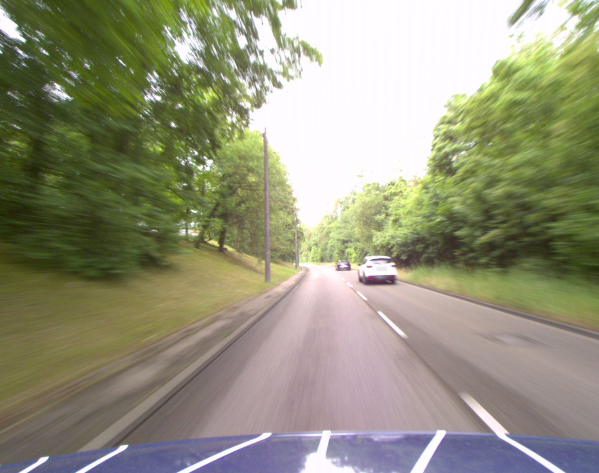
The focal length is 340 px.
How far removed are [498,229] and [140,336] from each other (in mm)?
11820

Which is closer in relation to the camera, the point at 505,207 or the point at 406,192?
the point at 505,207

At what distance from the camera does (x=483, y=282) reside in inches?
407

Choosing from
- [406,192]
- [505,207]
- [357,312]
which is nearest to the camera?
[357,312]

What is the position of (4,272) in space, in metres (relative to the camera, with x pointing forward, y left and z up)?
(7.28, 5.84, -0.75)

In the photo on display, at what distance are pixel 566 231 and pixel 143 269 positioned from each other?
41.8 feet

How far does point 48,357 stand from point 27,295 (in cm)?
237

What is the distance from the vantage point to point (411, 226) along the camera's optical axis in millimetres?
22262

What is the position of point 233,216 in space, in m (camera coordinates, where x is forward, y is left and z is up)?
(28.11, 5.16, 1.50)

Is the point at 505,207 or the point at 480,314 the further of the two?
the point at 505,207

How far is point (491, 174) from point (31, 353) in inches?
559

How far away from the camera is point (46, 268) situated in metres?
7.79

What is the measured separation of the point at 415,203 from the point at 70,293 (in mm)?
21355

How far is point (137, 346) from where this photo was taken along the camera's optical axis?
6140 mm

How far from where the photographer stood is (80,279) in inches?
337

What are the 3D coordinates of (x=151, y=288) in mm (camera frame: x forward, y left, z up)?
(10522, 4368, -1580)

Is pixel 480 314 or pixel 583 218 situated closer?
pixel 583 218

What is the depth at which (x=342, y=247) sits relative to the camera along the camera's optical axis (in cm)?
6484

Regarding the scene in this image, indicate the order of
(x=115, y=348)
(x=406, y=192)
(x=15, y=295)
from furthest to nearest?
(x=406, y=192), (x=15, y=295), (x=115, y=348)

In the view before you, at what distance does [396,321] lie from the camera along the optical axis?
27.6 ft

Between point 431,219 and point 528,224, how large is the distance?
793 centimetres

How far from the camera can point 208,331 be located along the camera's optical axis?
7.81 m

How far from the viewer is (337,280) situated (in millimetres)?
24942
